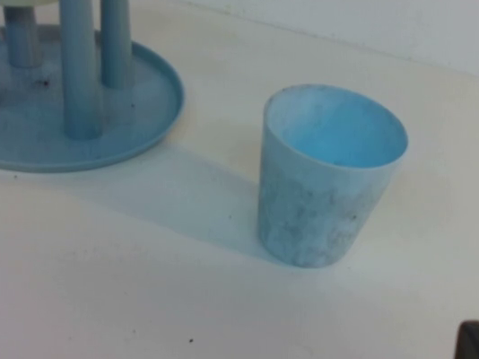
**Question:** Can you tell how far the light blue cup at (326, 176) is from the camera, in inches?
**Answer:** 10.5

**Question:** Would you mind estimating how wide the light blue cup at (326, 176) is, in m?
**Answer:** 0.069

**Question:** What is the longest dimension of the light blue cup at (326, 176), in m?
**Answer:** 0.105

